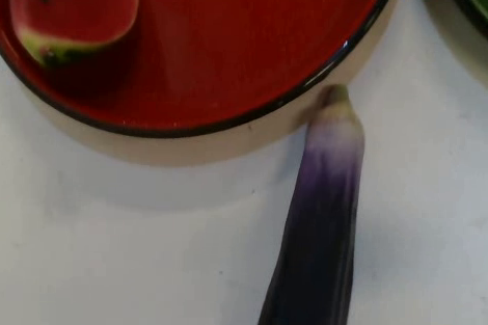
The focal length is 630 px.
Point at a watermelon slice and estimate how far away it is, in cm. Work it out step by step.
Position in the image: (72, 21)
Edges: (12, 26), (132, 26)
Span in the image = 132 − 12 = 120 px
Real span ≈ 6.1 cm
Distance = focal length × real span ÷ span in the image = 630 × 6.1 ÷ 120 = 32.0 cm
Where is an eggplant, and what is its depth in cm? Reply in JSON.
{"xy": [321, 287], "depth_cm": 28.8}
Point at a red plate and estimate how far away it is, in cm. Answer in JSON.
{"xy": [234, 79], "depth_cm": 35.0}
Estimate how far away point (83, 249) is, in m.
0.356
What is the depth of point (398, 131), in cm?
33.1
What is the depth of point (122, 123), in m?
0.326
